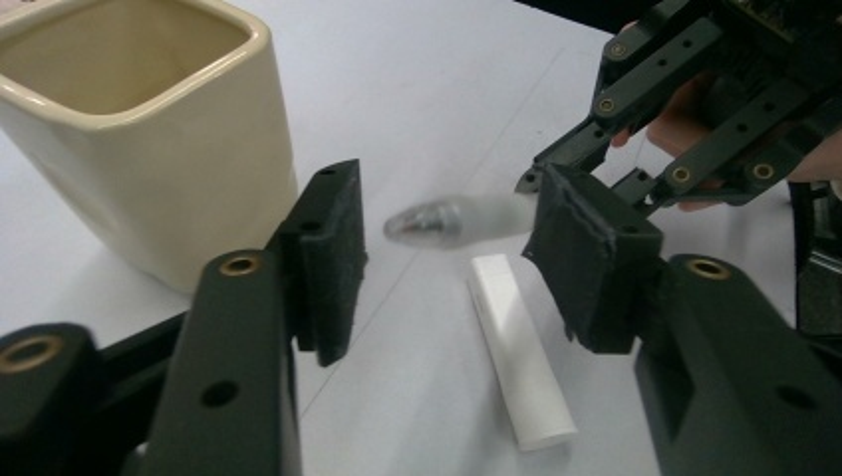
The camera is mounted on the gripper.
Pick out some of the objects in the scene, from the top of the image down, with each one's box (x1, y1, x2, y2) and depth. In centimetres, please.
- cream ceramic cup: [0, 0, 298, 292]; 13.4 cm
- white rectangular stick: [469, 254, 576, 450]; 17.0 cm

